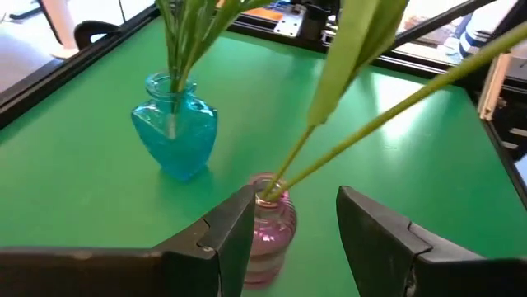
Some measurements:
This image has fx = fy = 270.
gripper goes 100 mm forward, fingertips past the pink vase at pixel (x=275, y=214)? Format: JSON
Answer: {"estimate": true}
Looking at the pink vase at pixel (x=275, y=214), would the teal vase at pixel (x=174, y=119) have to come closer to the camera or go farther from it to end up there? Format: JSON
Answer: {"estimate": "closer"}
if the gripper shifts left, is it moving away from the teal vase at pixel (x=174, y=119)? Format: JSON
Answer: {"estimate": false}
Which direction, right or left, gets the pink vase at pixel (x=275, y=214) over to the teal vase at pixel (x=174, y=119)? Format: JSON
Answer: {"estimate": "left"}
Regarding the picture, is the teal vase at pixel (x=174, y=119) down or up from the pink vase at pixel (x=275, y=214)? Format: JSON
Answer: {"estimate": "up"}
